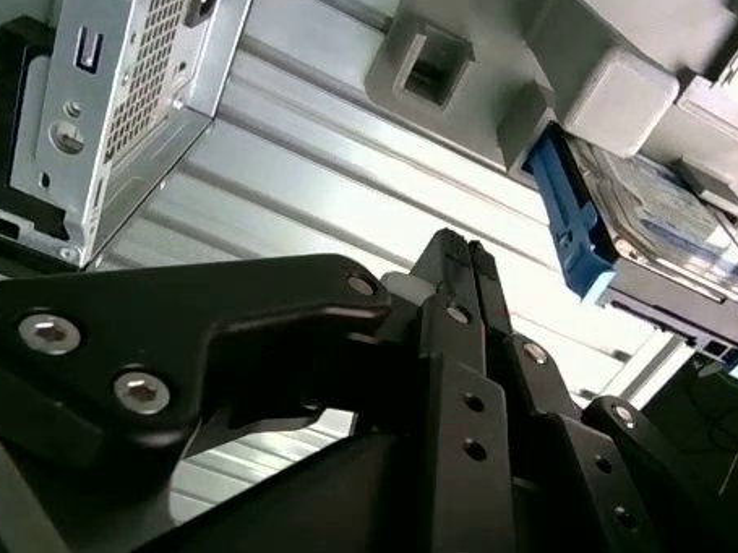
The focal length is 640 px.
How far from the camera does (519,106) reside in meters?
0.334

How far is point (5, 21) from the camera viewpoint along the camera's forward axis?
18.7 cm

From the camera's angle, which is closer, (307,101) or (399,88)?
(399,88)

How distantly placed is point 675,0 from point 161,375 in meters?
0.320

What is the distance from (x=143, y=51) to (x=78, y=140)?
0.062m

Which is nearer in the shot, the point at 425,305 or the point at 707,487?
the point at 707,487

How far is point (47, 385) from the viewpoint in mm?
69

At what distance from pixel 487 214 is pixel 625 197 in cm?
12.4

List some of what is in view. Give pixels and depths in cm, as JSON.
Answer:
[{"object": "grey holder", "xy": [610, 91], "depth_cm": 19.5}, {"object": "ribbed metal worktop", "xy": [305, 140], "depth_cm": 36.5}, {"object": "disk", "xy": [659, 231], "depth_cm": 24.5}]

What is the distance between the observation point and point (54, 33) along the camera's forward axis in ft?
0.606

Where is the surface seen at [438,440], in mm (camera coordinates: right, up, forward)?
(9, -21, 81)

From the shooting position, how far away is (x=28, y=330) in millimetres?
75

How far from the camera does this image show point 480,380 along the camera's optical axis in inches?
3.92

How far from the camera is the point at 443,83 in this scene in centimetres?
31.2

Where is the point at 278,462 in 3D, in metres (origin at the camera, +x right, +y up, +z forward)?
(-0.071, -0.146, 0.500)

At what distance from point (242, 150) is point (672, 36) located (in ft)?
0.764

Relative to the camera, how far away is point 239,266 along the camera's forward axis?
0.104 meters

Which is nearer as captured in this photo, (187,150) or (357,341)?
(357,341)
